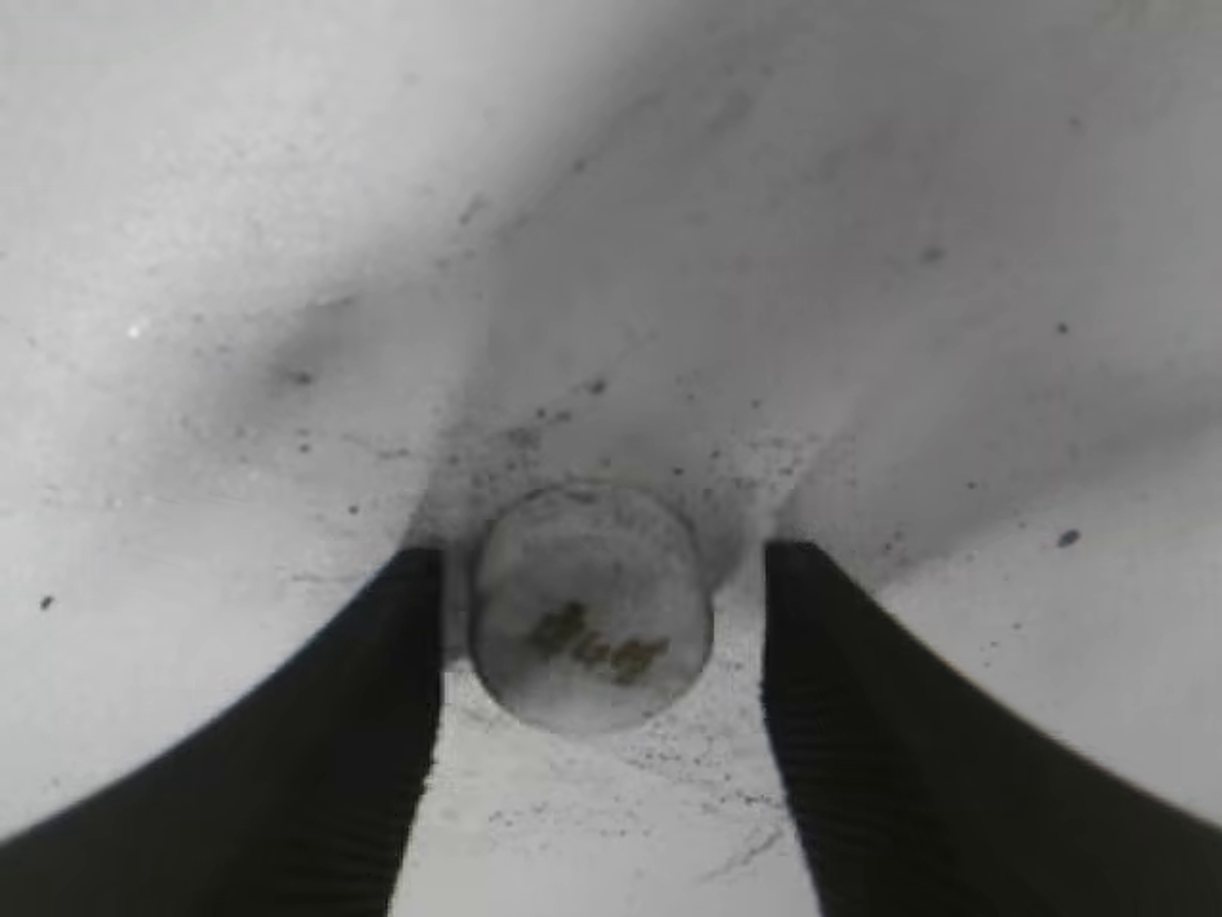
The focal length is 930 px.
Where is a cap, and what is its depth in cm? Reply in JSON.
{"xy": [589, 608], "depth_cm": 10.4}
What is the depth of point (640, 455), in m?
0.108
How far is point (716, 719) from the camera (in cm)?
12.9
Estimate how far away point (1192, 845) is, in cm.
6.2
